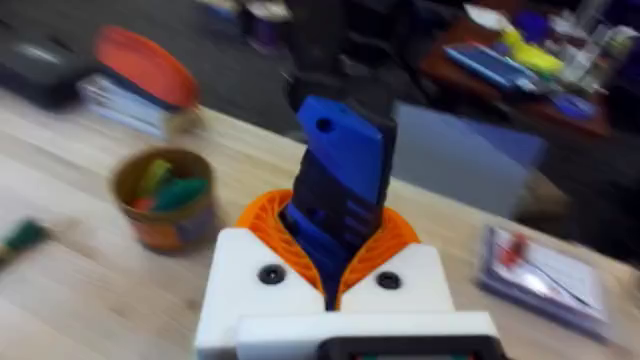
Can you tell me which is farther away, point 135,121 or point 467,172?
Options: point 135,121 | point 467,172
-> point 467,172
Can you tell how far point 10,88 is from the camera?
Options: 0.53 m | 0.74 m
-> 0.74 m
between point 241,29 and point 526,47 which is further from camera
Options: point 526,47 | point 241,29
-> point 241,29
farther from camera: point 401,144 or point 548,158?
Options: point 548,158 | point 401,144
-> point 548,158
